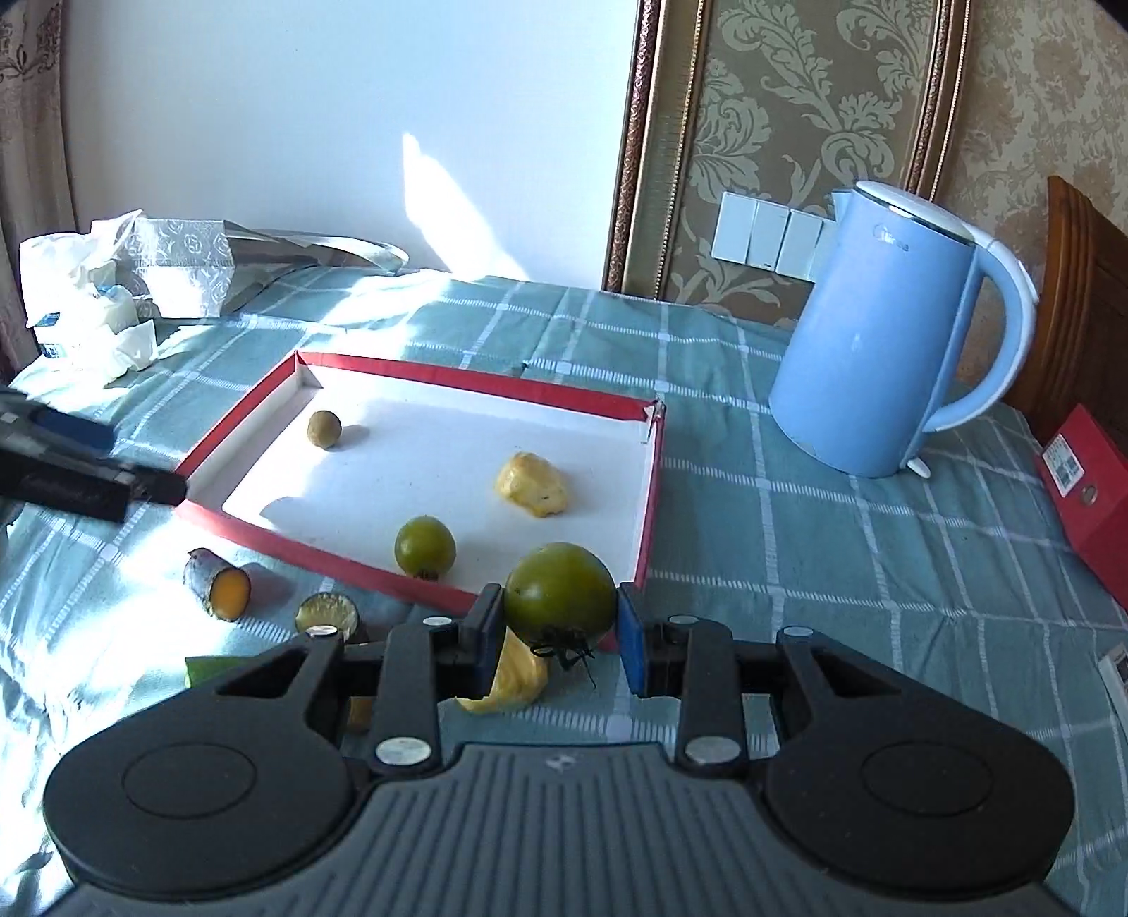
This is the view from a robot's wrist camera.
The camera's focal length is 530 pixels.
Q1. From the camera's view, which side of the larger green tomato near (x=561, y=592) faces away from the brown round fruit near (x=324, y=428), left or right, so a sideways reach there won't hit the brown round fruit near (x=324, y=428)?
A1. right

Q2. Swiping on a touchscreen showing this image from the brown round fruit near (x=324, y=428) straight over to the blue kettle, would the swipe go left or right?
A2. right

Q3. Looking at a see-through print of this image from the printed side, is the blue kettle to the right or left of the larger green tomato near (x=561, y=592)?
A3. right

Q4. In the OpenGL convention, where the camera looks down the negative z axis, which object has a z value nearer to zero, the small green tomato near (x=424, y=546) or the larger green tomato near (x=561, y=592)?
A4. the larger green tomato

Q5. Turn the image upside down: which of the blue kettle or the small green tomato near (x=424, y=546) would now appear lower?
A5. the blue kettle

